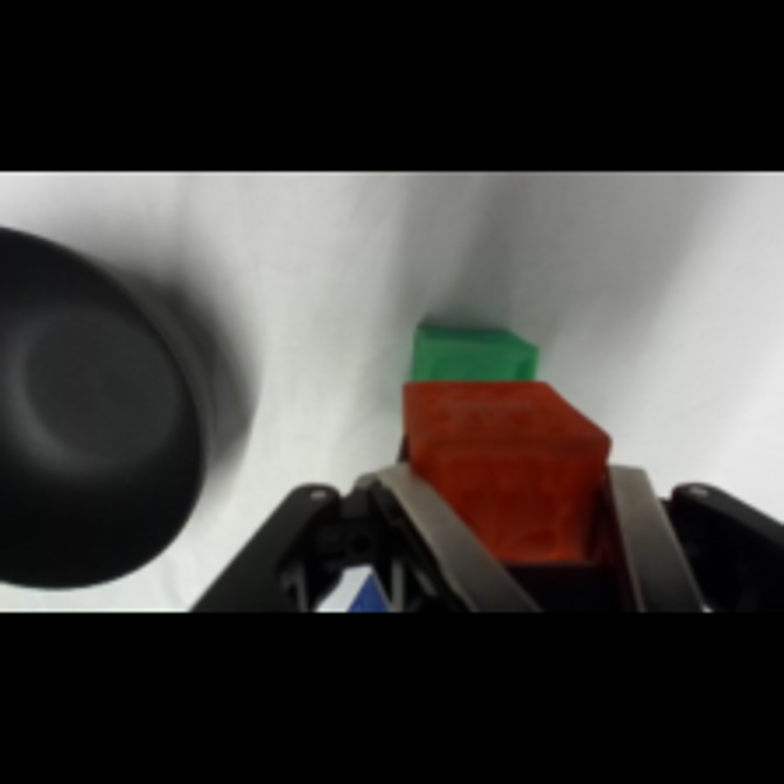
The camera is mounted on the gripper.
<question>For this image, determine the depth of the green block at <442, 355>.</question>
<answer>Around 7.8 inches.</answer>
